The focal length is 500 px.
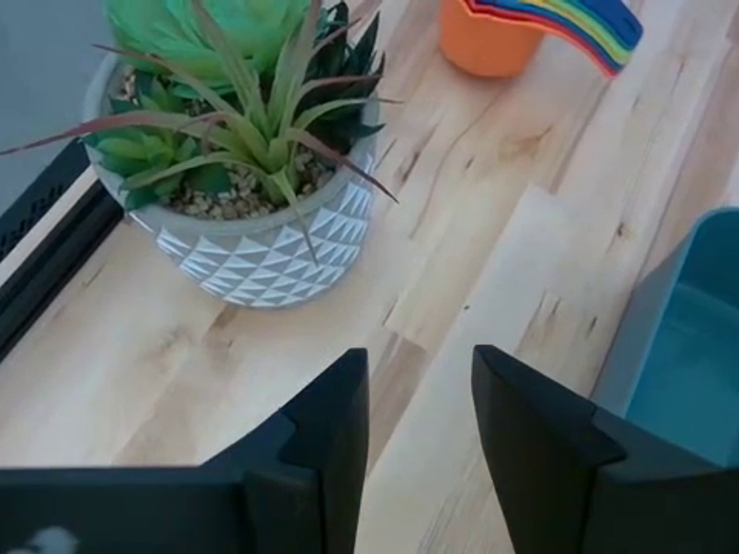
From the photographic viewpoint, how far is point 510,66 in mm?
393

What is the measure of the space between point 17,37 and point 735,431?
1808 millimetres

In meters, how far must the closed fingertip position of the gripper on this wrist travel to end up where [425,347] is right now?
0.218

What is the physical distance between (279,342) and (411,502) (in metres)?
0.126

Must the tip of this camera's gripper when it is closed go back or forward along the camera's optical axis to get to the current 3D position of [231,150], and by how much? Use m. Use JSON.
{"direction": "forward", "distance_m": 0.077}

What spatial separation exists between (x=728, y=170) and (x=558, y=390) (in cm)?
41.0

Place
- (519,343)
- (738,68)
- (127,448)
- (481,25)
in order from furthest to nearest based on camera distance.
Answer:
(738,68) → (481,25) → (519,343) → (127,448)

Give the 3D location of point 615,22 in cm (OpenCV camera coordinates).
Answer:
(16.1, -16.7, 32.5)

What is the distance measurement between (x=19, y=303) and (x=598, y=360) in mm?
371

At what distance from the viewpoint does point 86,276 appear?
1.078 ft

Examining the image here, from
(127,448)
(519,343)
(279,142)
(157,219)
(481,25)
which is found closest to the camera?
(279,142)

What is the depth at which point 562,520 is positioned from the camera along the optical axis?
6.6 cm

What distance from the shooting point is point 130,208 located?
0.676 ft

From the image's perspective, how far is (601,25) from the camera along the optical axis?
323 mm

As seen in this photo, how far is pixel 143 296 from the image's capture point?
12.84 inches

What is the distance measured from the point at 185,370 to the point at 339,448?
271 mm

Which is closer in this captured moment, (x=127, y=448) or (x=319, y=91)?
(x=319, y=91)

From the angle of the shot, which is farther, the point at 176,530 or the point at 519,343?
the point at 519,343

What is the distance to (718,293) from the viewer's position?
1.097 ft

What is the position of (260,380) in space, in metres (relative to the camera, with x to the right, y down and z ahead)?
(-0.068, 0.065, 0.312)

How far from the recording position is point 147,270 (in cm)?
33.3

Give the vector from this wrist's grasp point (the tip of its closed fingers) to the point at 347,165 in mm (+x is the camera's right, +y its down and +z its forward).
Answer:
(-21, -68, 108)

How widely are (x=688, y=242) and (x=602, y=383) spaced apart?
0.318 feet

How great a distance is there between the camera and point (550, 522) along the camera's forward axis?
0.070m

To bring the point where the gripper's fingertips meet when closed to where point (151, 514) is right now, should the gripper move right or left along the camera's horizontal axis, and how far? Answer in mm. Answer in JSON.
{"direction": "left", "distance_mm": 27}

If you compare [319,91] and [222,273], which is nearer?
[319,91]

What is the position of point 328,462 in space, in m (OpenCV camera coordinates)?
(-0.005, 0.023, 0.061)
